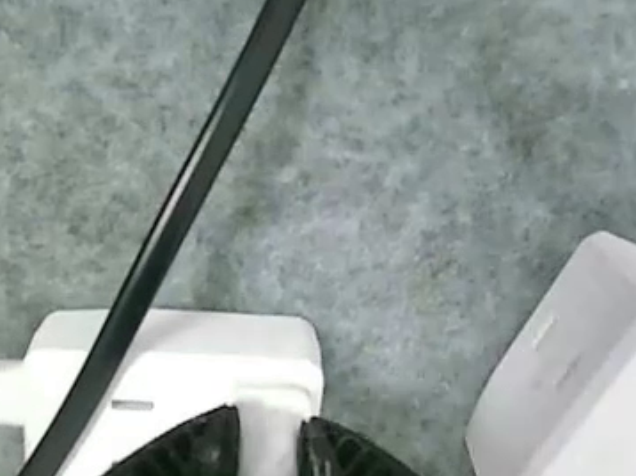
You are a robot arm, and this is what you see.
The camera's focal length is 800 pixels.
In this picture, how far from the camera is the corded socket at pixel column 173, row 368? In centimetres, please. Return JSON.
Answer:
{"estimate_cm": 12.7}
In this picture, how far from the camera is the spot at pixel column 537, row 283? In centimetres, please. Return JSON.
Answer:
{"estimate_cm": 14.4}
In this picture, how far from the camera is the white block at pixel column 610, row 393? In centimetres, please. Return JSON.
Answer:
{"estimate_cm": 12.0}
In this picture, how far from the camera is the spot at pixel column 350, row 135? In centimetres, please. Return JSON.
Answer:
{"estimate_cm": 13.1}
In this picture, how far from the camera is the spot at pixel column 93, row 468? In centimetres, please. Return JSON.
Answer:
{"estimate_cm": 13.2}
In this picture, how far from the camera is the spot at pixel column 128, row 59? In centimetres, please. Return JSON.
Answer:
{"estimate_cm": 12.5}
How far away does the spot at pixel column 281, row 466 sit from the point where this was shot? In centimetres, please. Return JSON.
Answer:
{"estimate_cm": 11.9}
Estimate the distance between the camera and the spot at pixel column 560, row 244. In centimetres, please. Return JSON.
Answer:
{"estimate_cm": 14.2}
